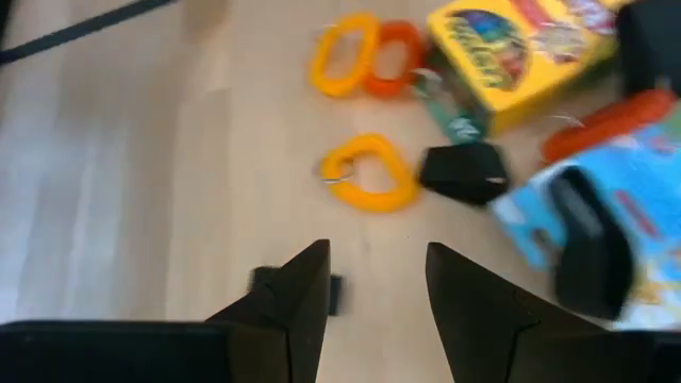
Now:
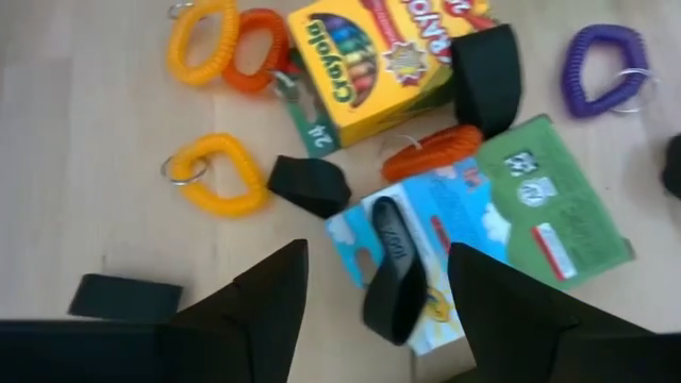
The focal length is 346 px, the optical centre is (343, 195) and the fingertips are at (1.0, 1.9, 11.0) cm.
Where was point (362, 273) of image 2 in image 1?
[543, 255]
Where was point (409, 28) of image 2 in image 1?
[555, 7]
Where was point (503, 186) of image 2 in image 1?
out of view
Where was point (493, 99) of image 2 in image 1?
[674, 61]
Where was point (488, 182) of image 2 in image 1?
out of view
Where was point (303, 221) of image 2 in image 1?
[454, 212]
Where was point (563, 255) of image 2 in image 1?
out of view
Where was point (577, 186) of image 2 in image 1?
out of view
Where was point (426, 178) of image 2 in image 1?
[602, 151]
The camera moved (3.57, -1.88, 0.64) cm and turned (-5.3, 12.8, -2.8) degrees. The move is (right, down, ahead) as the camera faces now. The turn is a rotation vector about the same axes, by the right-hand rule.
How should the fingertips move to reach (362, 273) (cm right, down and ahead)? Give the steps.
Same point in image 1: (543, 255)
Lens distortion: small
Corrected for the turn = (543, 255) rotated by (5.3, -12.8, 2.8) degrees = (447, 225)
Parallax in x = 447 - 362 = 85 px
Pixels from centre = 447 - 343 = 104 px
Depth = (focal length * move right - pixels from centre * move ahead) / parallax = (346 * 3.57 - 104 * 0.64) / 85 = (1235.22 - 66.56) / 85 = 1168.66 / 85 = 13.7 cm
Right of the camera = (x - centre x) * depth / focal length = (362 - 343) * 13.7 / 346 = 0.8 cm
Down from the camera = (y - centre y) * depth / focal length = (273 - 195) * 13.7 / 346 = 3.1 cm
From the fingertips = (right, down, depth) - fingertips = (0.8, 3.1, 13.7) - (1.0, 1.9, 11.0) = (-0.2, 1.2, 2.7) cm
Between the fingers? no
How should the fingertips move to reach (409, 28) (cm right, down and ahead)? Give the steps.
Same point in image 1: (555, 7)
Lens distortion: small
Corrected for the turn = (555, 7) rotated by (5.3, -12.8, 2.8) degrees = (477, -5)
Parallax in x = 477 - 409 = 68 px
Pixels from centre = 477 - 343 = 134 px
Depth = (focal length * move right - pixels from centre * move ahead) / parallax = (346 * 3.57 - 134 * 0.64) / 68 = (1235.22 - 85.76) / 68 = 1149.46 / 68 = 16.9 cm
Right of the camera = (x - centre x) * depth / focal length = (409 - 343) * 16.9 / 346 = 3.2 cm
Down from the camera = (y - centre y) * depth / focal length = (28 - 195) * 16.9 / 346 = -8.2 cm
From the fingertips = (right, down, depth) - fingertips = (3.2, -8.2, 16.9) - (1.0, 1.9, 11.0) = (2.2, -10.1, 5.9) cm
Between the fingers? no
